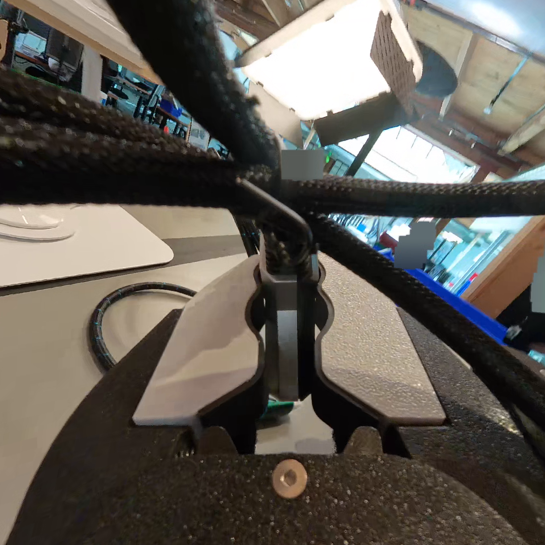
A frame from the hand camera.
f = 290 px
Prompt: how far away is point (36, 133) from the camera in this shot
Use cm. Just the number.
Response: 4.6

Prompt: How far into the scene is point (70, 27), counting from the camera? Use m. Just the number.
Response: 0.245

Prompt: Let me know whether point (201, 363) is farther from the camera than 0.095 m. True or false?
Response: False.

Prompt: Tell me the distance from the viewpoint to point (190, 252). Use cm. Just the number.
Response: 36.7

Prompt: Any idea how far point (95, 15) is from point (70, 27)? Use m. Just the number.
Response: 0.023

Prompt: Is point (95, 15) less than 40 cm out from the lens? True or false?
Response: True.

